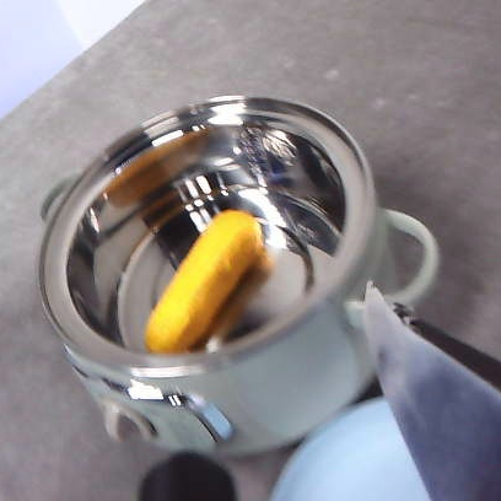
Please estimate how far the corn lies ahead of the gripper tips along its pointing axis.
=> about 23.9 cm
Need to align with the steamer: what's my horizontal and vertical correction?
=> right 5.2 cm, down 14.4 cm
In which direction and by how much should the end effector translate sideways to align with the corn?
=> right 2.0 cm
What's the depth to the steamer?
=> about 31.9 cm
